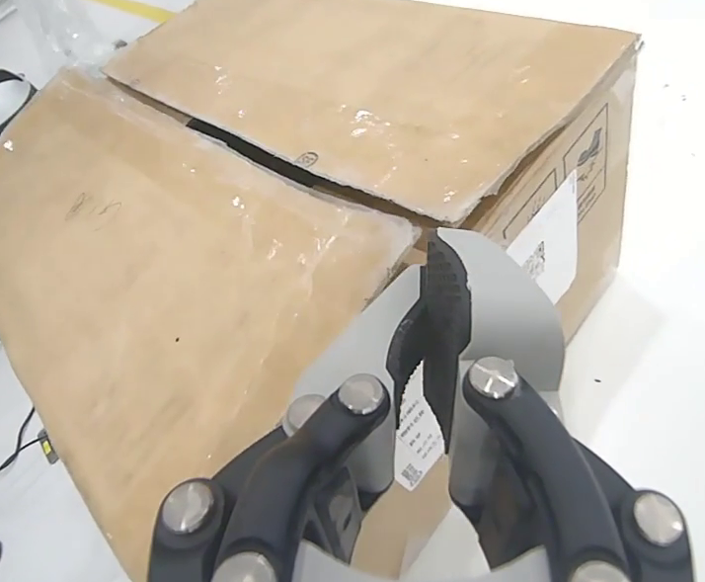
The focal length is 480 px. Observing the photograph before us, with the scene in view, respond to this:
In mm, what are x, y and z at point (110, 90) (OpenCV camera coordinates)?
(-136, -113, 283)

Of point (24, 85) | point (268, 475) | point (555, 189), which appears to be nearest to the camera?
point (268, 475)

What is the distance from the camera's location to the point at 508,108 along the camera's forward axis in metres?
0.17

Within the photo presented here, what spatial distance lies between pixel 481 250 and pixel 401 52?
0.14 metres

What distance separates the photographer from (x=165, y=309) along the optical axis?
0.575 feet

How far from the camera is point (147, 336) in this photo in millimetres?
173

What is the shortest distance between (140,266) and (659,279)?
0.927 feet

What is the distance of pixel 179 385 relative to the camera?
0.514 ft

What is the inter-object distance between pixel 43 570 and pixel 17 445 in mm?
360

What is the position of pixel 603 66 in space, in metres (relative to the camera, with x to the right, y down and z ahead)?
(0.091, -0.084, 0.158)

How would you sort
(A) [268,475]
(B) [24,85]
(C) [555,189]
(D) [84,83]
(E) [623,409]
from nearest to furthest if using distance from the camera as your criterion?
(A) [268,475] → (C) [555,189] → (E) [623,409] → (D) [84,83] → (B) [24,85]

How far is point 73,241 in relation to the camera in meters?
0.22

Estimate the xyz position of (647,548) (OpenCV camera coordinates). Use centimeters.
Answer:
(4.0, 3.6, 6.0)

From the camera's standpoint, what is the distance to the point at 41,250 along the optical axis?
0.23 metres

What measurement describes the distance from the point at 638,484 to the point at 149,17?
3178 mm

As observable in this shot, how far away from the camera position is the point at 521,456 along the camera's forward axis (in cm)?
7.2

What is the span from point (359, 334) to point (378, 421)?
0.03 m

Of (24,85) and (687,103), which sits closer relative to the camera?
(687,103)

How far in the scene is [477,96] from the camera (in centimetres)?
17.5

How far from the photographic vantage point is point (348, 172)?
0.18 m

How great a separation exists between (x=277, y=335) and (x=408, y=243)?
0.05m

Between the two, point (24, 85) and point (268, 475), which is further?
point (24, 85)

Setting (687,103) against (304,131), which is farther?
(687,103)
